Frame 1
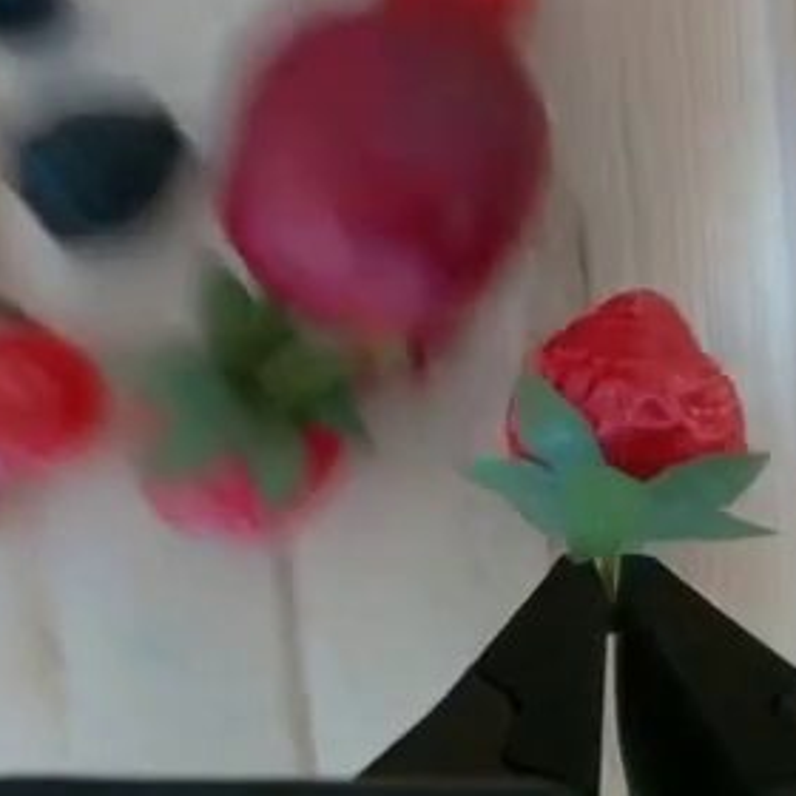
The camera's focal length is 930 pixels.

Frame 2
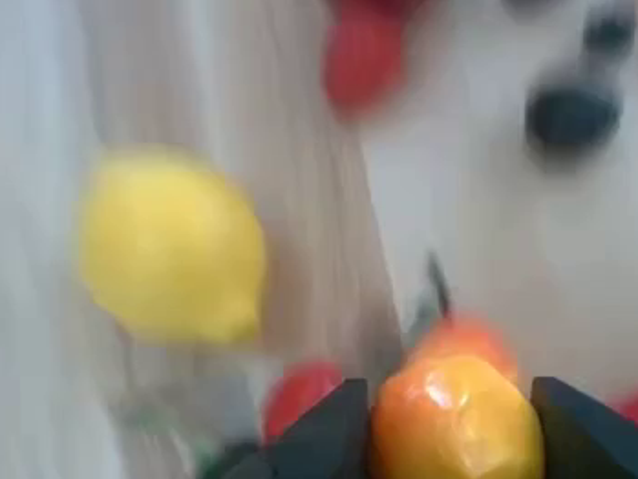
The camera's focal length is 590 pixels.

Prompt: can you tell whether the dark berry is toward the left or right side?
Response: Right

